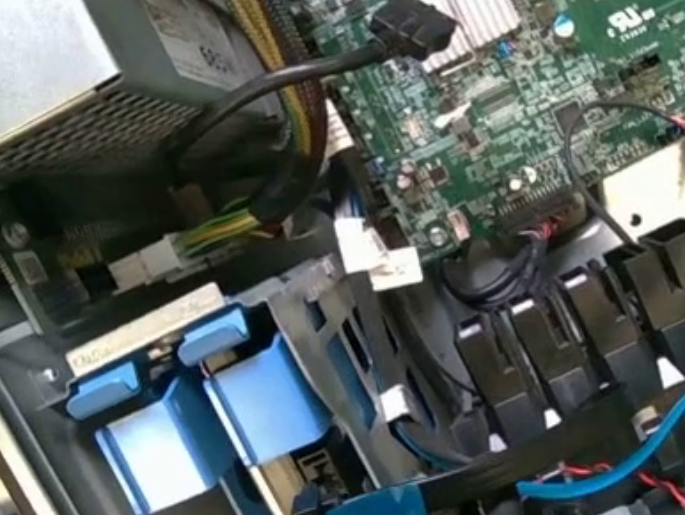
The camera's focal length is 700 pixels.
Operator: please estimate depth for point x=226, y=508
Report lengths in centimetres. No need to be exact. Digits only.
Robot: 25
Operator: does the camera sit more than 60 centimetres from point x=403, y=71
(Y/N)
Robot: N.
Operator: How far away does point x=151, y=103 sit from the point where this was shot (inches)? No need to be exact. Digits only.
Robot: 8
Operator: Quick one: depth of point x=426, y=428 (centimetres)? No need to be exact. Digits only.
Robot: 24
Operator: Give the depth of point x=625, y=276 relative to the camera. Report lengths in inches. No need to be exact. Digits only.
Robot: 9
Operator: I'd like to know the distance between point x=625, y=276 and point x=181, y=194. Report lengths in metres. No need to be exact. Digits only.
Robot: 0.18
